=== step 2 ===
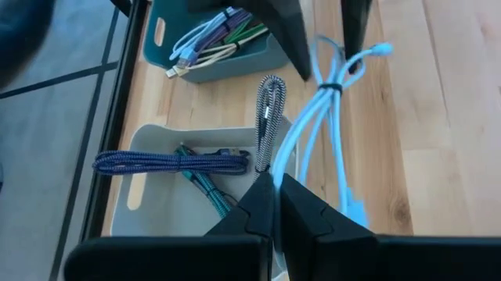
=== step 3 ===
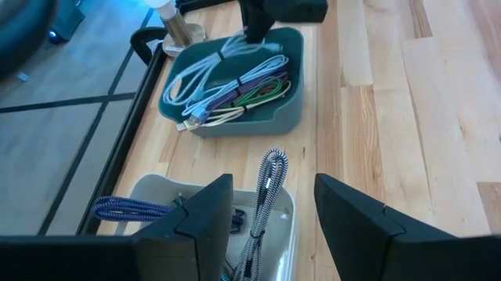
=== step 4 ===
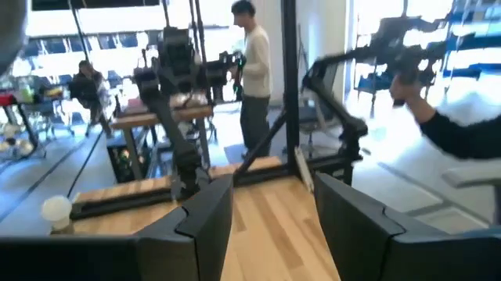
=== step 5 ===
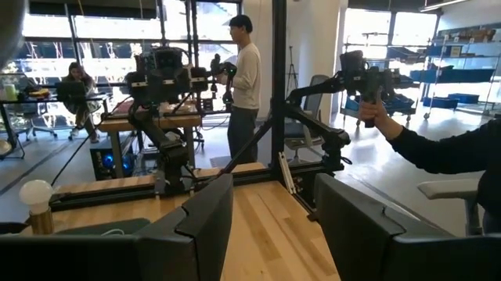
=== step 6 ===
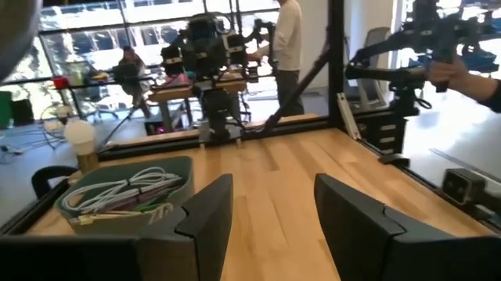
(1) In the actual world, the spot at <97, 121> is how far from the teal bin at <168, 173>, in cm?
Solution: About 410.5cm
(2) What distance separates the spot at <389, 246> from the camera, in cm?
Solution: About 5.8cm
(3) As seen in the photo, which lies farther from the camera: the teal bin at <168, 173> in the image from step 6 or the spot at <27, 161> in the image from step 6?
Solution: The spot at <27, 161> in the image from step 6
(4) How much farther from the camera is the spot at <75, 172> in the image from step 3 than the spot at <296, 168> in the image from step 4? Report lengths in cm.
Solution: 89.5cm
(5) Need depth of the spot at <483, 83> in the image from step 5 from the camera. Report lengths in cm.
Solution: About 441.5cm
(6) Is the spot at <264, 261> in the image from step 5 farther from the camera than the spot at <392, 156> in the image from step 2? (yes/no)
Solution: Yes
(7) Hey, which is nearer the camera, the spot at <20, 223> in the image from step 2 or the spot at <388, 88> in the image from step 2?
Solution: The spot at <388, 88> in the image from step 2
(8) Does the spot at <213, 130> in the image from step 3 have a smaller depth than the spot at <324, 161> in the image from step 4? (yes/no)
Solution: Yes
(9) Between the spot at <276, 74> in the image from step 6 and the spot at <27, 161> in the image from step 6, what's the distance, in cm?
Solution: About 337.1cm
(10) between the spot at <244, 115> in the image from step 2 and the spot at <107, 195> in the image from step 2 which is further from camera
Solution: The spot at <107, 195> in the image from step 2
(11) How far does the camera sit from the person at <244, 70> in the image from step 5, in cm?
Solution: About 218.5cm
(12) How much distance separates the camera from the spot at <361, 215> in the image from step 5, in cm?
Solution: About 6.9cm
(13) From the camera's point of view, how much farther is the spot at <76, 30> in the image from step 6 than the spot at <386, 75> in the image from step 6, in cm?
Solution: About 310.1cm
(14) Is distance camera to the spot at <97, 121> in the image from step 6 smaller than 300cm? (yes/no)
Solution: No
